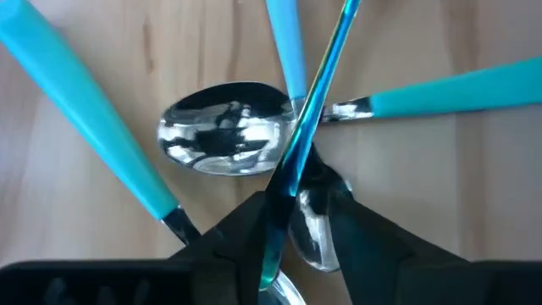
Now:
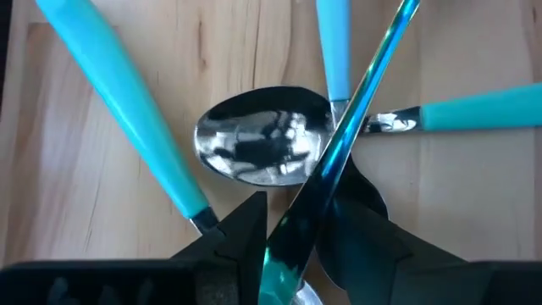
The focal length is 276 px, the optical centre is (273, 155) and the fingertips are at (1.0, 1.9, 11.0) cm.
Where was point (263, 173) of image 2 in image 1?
[220, 161]
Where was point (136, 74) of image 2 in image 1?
[90, 77]
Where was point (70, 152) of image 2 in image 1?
[19, 156]
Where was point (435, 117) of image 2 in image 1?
[383, 106]
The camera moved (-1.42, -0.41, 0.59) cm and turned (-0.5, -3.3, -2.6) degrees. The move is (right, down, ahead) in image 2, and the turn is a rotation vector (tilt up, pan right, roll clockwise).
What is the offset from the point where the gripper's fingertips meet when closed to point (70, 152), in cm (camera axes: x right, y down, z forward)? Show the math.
In image 1: (19, 156)
Lens distortion: small
With the camera's turn undone = (19, 156) rotated by (0.5, 3.3, 2.6) degrees = (47, 143)
Disparity in x = 47 - 70 = -23 px
Pixels from centre = 47 - 273 = -226 px
Depth = (focal length × move right - pixels from centre × move ahead) / disparity = (276 × (-1.42) - (-226) × 0.59) / (-23) = (-391.92 - (-133.34)) / (-23) = -258.58 / (-23) = 11.2 cm
Right of the camera = (x - centre x) × depth / focal length = (70 - 273) × 11.2 / 276 = -8.2 cm
Down from the camera = (y - centre y) × depth / focal length = (152 - 155) × 11.2 / 276 = -0.1 cm
Offset = (right, down, depth) - fingertips = (-8.2, -0.1, 11.2) - (1.0, 1.9, 11.0) = (-9.2, -2.0, 0.2) cm
Between the fingers? no
